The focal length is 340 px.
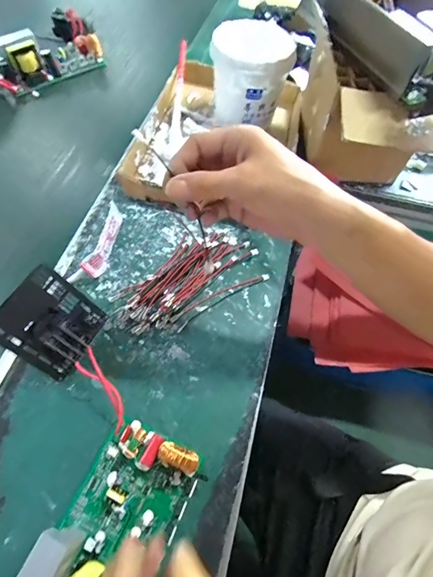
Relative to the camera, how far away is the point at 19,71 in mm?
641

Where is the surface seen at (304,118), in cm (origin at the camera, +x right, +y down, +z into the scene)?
(14.2, -27.3, 54.9)

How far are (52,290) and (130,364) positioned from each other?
114 mm

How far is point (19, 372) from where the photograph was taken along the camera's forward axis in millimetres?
375

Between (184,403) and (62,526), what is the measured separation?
147 mm

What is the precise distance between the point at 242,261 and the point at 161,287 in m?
0.114

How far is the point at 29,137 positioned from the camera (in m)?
0.632

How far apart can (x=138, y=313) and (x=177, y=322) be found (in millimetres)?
46

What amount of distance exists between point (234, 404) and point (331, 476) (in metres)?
0.201

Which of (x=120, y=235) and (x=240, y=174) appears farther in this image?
(x=120, y=235)

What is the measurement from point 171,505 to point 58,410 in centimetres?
14.8

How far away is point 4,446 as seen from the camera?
336 millimetres

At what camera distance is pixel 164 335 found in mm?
401

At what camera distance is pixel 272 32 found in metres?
0.530

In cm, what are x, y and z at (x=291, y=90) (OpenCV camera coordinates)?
(13.5, -35.9, 62.1)

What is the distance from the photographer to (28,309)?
0.341 meters

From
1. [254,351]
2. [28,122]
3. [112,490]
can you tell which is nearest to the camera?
[112,490]

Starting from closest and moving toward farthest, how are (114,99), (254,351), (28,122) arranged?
(254,351) < (28,122) < (114,99)

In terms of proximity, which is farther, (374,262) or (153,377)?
(153,377)

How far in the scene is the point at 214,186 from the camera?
249 mm

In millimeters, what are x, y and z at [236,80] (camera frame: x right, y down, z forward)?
(29, -304, 500)

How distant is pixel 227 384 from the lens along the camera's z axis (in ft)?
1.236

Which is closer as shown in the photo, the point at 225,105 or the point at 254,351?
the point at 254,351
